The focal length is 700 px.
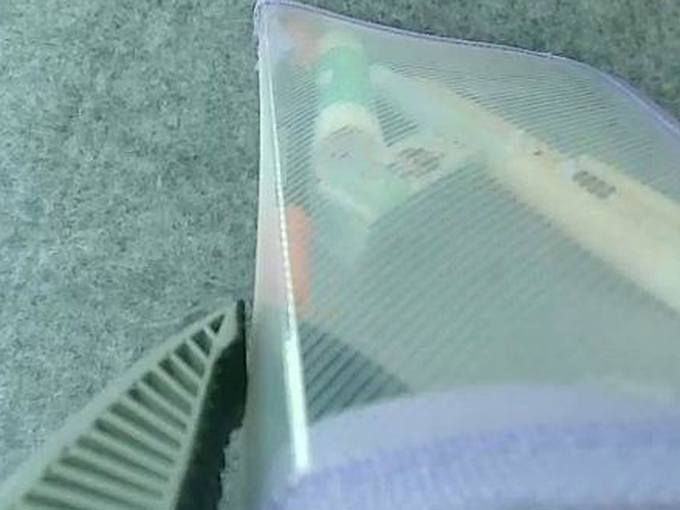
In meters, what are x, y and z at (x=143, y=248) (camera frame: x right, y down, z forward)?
(-0.068, -0.002, 0.239)

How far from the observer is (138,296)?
24.3 centimetres

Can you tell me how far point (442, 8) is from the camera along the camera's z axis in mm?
233

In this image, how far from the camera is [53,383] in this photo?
0.819ft

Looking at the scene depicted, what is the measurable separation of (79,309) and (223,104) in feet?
0.284

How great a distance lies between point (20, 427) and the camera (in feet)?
0.833

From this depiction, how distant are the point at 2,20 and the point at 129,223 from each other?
0.075 metres

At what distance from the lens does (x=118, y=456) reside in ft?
0.296

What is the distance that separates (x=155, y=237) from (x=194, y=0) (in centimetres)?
8.0

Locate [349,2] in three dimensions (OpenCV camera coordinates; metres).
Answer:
(0.003, -0.083, 0.227)

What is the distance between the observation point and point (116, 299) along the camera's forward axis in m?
0.242

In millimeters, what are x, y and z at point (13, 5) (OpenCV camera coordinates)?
(-101, -77, 208)

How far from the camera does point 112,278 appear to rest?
0.240 metres

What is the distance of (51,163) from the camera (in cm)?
22.6

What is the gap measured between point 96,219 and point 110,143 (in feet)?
0.086

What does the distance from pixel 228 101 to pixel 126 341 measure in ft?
0.302

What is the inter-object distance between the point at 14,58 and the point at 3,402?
121mm

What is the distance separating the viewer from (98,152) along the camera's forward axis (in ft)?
0.747
